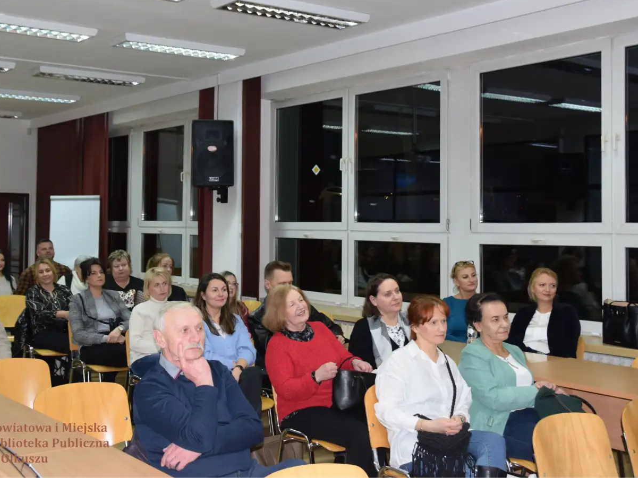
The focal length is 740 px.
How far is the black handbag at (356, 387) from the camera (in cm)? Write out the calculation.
Opposite edges: (354, 356), (340, 410)
Real span ~ 27.8 cm
Apparent span = sqrt((354 - 340)**2 + (410 - 356)**2) = 56 px
Depth = focal length * real span / apparent span = 740 * 27.8 / 56 = 367.4 cm
